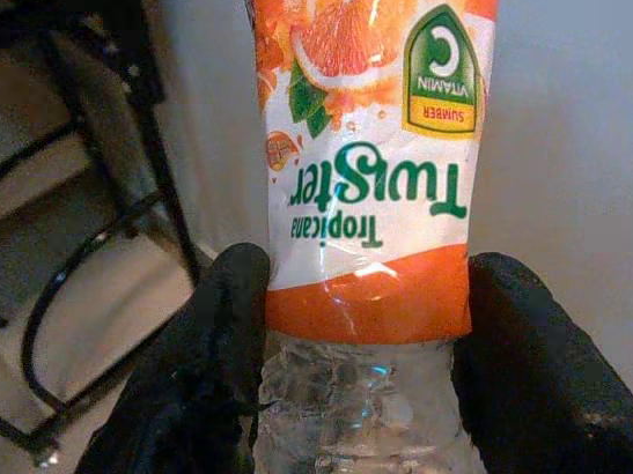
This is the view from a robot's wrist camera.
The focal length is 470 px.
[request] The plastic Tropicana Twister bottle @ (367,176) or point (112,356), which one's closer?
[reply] The plastic Tropicana Twister bottle @ (367,176)
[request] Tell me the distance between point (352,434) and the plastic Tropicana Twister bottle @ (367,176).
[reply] Approximately 45 mm
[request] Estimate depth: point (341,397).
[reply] Approximately 82 mm
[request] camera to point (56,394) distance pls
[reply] Approximately 773 mm
